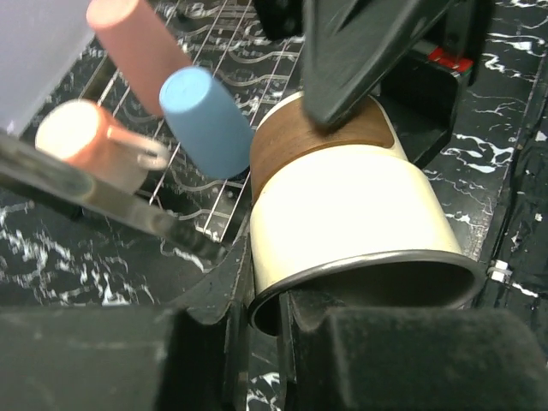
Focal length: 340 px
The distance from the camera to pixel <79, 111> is 34.3 cm.
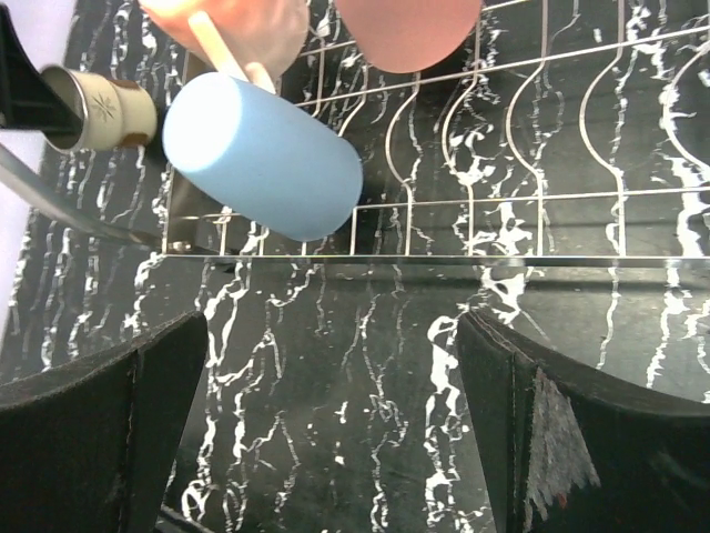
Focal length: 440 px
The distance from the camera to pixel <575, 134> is 27.8 cm.
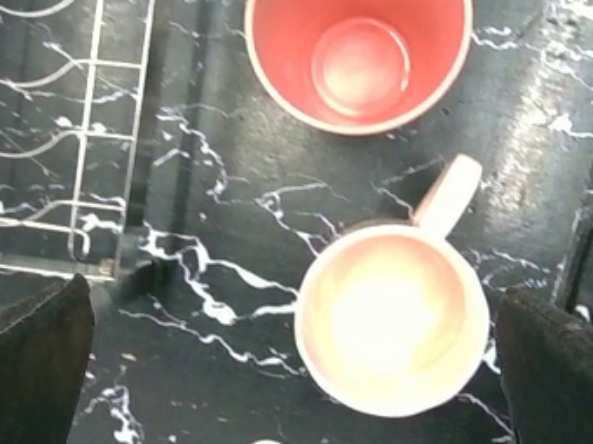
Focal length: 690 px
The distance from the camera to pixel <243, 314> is 40.7 cm.
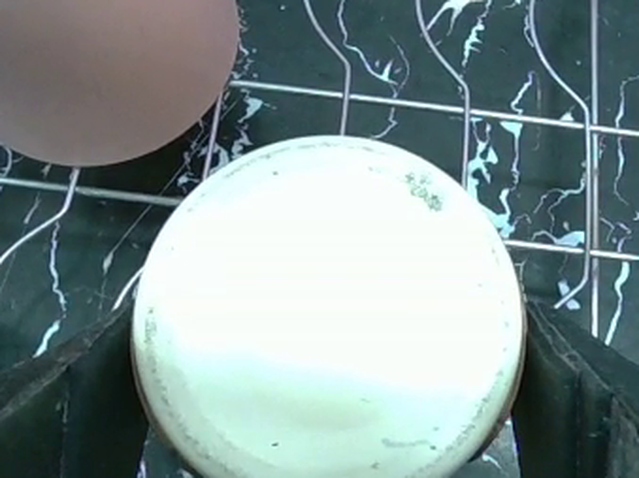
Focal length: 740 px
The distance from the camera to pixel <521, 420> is 12.5 cm.
